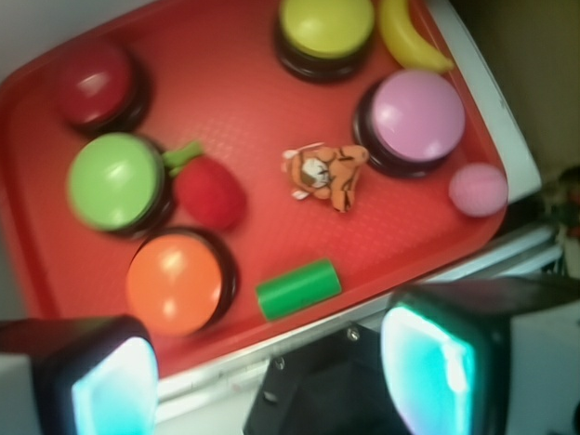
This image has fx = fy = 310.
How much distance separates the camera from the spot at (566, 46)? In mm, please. 215 mm
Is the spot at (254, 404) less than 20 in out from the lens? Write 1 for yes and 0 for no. 1
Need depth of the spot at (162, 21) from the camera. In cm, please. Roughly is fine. 26 cm
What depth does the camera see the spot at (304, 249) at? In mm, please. 253 mm
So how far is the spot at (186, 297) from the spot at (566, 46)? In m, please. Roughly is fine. 0.35 m
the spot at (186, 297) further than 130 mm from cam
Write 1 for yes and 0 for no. 1
